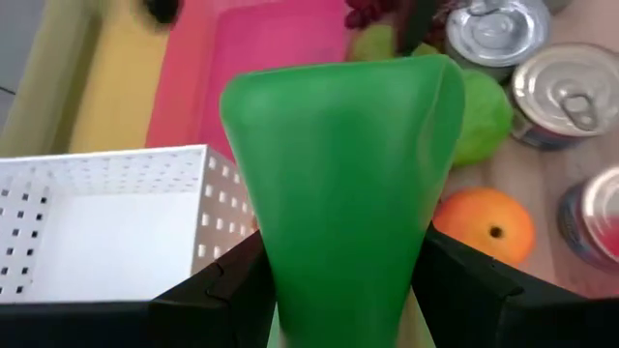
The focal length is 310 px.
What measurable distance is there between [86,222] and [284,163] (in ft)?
1.284

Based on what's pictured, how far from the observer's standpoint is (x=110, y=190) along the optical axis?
1.118 ft

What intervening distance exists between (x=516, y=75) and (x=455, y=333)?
26.3 cm

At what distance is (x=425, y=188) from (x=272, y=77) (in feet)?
0.129

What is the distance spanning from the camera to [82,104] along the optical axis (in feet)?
1.355

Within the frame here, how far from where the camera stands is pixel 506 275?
0.216 ft

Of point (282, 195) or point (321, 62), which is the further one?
point (321, 62)

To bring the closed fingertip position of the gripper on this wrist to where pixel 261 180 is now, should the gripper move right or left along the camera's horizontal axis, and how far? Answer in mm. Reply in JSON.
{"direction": "left", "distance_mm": 21}

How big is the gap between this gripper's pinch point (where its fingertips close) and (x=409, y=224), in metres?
0.042

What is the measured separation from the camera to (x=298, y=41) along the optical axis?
1.216 ft

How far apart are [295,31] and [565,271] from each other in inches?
14.15

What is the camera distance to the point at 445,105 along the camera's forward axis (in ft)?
0.204

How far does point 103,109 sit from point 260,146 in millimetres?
437

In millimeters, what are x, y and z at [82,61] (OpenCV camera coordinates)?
(-312, -158, 422)

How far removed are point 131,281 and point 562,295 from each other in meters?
0.364

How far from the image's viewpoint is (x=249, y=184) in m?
0.069

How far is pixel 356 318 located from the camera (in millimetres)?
79

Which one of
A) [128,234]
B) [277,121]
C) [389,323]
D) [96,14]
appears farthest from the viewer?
[96,14]

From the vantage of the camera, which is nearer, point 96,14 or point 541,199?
point 541,199

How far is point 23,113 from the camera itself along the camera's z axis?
35.3 centimetres

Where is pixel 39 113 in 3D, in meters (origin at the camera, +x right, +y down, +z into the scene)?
(-0.325, -0.076, 0.369)

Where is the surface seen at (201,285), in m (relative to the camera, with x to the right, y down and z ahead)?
(-0.022, 0.022, 0.063)

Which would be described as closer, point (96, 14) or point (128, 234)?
point (128, 234)

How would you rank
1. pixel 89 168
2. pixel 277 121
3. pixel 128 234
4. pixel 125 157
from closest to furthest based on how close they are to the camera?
pixel 277 121 → pixel 125 157 → pixel 89 168 → pixel 128 234

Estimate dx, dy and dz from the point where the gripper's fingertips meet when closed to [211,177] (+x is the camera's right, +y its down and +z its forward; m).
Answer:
(-0.079, -0.019, 0.105)

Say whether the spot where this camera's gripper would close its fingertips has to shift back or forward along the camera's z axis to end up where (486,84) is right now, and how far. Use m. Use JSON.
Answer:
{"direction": "forward", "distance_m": 0.122}

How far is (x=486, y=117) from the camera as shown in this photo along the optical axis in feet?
0.753
